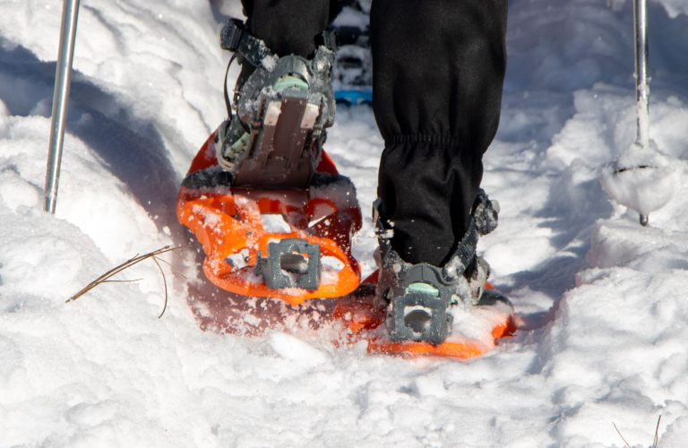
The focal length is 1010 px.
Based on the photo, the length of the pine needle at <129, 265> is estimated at 13.1 centimeters.
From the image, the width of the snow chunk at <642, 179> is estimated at 10.3 centimeters.
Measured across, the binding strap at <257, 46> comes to 2.9 centimeters.
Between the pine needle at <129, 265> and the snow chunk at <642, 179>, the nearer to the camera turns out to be the pine needle.
